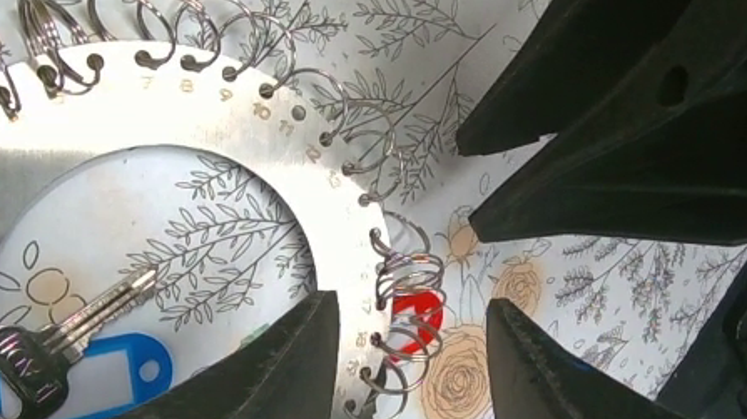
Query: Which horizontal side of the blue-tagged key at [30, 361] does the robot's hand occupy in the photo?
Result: right
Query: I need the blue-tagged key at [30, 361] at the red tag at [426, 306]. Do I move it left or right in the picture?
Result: right
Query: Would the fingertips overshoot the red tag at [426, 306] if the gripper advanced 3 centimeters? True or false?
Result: false
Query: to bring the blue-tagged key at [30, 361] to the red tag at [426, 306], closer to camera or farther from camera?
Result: farther
